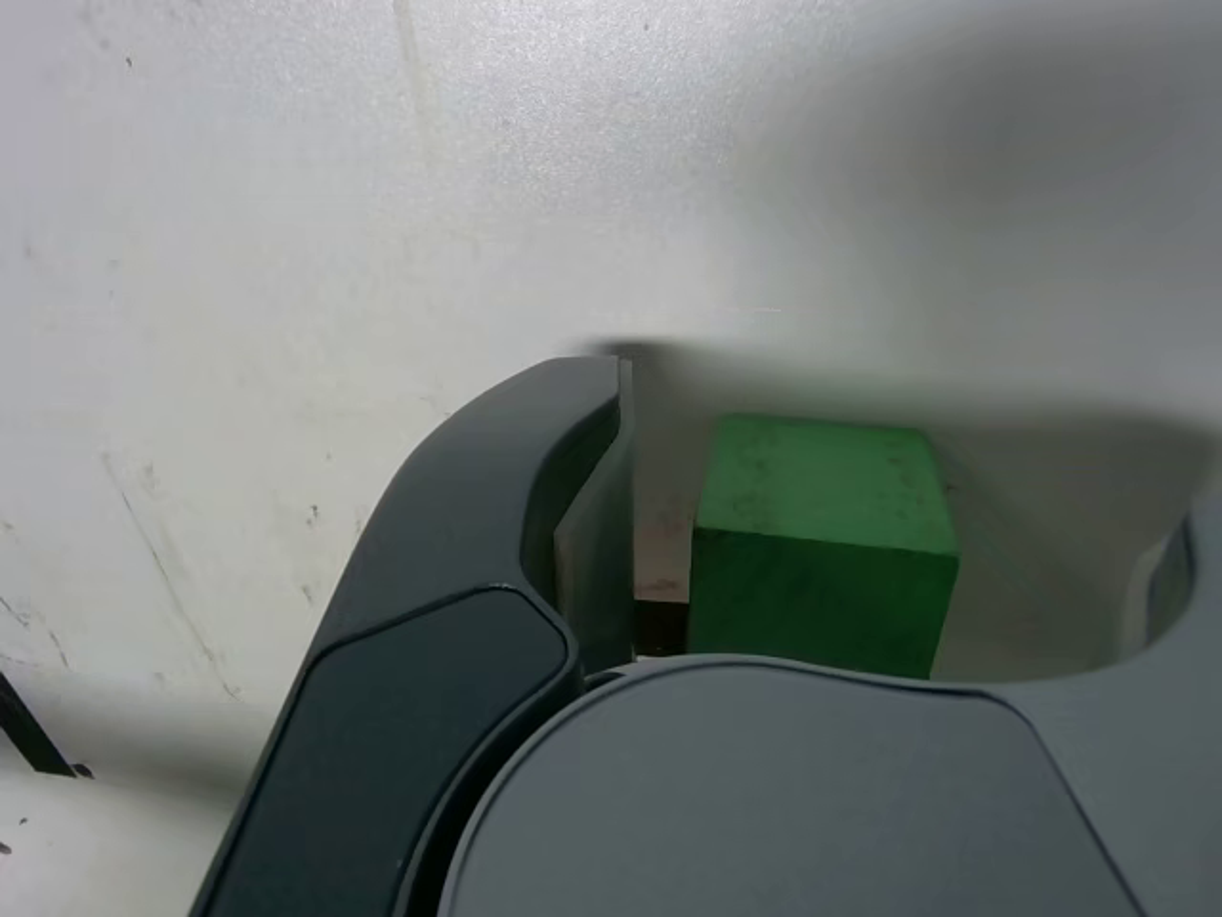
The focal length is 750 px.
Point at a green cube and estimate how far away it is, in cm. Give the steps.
Position in the image: (825, 553)
Opposite edges: (696, 528), (958, 559)
Span in the image = sqrt((958 - 696)^2 + (559 - 528)^2) = 264 px
Real span ≈ 3.8 cm
Distance = focal length * real span / span in the image = 750 * 3.8 / 264 = 10.8 cm
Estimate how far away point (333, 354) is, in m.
0.159
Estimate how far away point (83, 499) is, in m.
0.202
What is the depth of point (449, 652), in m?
0.071
